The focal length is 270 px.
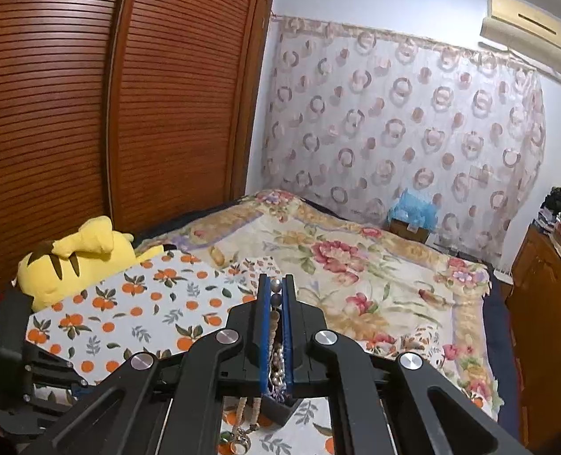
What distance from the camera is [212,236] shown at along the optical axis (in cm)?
106.6

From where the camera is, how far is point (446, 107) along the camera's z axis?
1569 mm

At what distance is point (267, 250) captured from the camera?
1.145 m

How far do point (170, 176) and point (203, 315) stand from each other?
0.854 meters

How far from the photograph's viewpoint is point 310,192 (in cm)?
232.2

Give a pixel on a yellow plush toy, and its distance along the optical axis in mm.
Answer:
(74, 258), 586 mm

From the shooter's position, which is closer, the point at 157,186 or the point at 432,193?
the point at 157,186

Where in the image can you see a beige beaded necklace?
(275, 325)

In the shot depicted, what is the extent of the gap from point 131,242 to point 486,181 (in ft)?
7.204

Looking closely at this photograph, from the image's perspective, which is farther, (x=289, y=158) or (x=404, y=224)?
(x=289, y=158)

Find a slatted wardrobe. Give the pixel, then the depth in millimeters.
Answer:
(56, 95), 553 millimeters

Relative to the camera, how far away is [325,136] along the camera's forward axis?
210.0cm

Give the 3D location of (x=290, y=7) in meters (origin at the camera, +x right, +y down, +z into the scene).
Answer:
(0.096, -1.939, 1.833)

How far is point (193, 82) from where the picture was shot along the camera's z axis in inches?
39.35

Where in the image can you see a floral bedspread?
(366,272)

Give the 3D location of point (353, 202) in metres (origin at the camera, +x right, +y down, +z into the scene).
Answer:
(0.594, -0.200, 2.174)

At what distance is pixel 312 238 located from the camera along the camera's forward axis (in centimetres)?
131.6

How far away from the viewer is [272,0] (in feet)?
5.969

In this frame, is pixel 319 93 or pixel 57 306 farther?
pixel 319 93

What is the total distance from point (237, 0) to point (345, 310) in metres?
1.432

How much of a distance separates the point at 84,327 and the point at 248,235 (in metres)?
0.893
